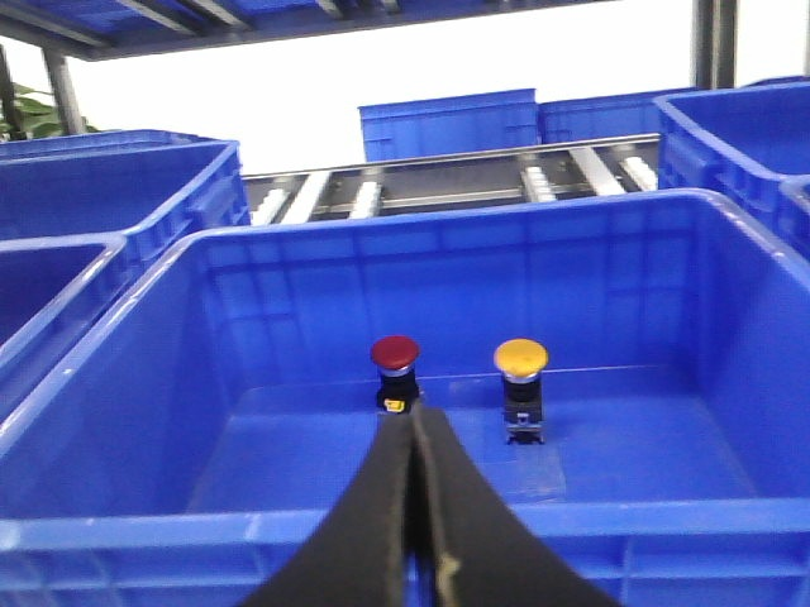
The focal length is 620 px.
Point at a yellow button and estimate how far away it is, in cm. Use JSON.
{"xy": [519, 357], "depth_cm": 45.3}
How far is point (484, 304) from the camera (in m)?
0.523
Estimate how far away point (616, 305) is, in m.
0.516
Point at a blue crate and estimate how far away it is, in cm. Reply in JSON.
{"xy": [490, 120], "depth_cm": 142.9}
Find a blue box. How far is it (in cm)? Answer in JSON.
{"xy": [66, 302], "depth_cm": 42.8}
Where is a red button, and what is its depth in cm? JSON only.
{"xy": [395, 353], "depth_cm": 47.9}
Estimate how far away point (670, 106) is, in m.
0.710
